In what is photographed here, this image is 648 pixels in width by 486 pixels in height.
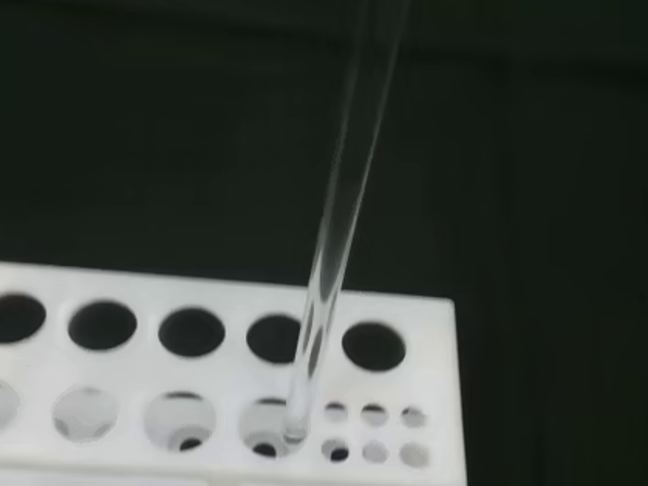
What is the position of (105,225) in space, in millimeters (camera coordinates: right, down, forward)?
(-101, -8, 439)

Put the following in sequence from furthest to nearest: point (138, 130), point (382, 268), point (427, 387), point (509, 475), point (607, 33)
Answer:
point (607, 33) > point (138, 130) > point (382, 268) > point (509, 475) > point (427, 387)

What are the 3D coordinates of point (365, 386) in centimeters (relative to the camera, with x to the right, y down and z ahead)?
(1.3, 4.6, 30.0)

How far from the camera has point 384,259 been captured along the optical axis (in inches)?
17.52

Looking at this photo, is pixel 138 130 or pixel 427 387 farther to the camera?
pixel 138 130

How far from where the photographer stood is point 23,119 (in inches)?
18.63

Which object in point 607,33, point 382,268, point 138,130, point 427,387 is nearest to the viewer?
point 427,387

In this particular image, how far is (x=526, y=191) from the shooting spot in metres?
0.484

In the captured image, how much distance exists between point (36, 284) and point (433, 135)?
0.837 ft

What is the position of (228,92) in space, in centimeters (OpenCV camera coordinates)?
(-5.0, -7.9, 50.3)

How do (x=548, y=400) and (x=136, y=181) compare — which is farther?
(x=136, y=181)

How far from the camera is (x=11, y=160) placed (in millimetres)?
456

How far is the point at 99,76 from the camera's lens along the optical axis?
498mm

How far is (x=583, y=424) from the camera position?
401 mm

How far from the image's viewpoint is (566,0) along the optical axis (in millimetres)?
586

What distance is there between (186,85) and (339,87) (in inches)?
3.22

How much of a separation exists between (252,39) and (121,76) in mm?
77

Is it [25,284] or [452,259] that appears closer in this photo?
[25,284]

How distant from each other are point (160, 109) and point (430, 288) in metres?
0.169

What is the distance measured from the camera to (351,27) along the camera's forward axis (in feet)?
1.788

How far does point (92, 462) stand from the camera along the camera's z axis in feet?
0.892

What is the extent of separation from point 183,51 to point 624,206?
0.246 metres

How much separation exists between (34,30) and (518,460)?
335mm
